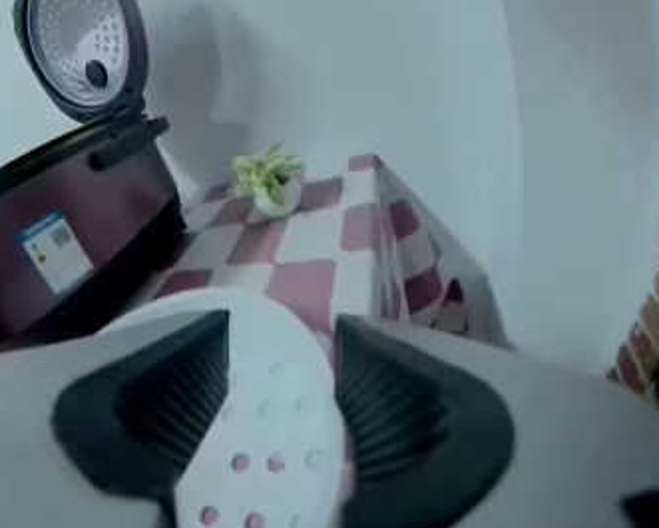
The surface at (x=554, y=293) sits 39.9cm from the camera.
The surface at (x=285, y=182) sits 34.9cm from the camera.
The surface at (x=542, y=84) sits 22.6cm from the camera.
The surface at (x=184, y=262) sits 35.6cm from the camera.
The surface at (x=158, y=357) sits 7.9cm from the camera.
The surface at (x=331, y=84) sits 39.0cm from the camera.
